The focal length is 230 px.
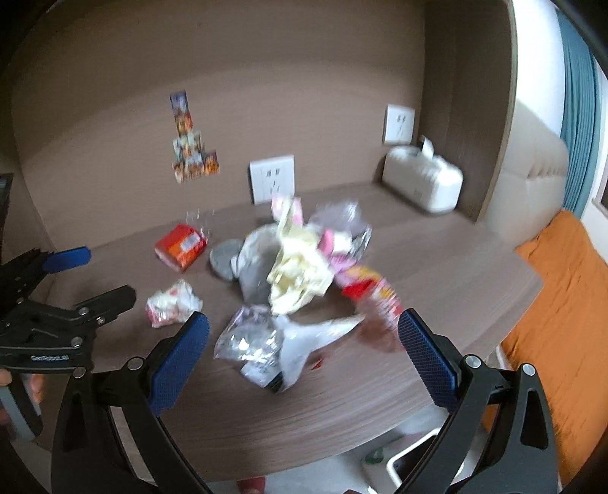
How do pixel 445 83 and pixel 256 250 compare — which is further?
pixel 445 83

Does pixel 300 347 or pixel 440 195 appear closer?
pixel 300 347

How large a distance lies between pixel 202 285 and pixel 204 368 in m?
0.120

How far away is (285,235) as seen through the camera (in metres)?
0.217

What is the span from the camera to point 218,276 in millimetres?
307

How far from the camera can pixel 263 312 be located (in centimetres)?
20.5

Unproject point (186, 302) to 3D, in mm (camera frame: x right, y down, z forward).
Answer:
(-126, 57, 228)

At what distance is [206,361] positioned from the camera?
212 mm

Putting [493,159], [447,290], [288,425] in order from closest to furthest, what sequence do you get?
[288,425], [447,290], [493,159]

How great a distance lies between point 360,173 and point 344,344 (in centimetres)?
39.4

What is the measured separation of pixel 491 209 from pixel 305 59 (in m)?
0.623

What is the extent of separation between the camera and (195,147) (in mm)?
348

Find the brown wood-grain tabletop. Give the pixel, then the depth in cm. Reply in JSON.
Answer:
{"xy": [437, 266], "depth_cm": 31.0}

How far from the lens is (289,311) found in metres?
0.215

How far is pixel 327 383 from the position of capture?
0.645 feet

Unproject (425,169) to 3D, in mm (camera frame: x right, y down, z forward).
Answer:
(236, -155, 383)

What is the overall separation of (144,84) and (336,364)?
1.576 ft

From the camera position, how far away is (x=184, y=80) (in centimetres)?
26.6
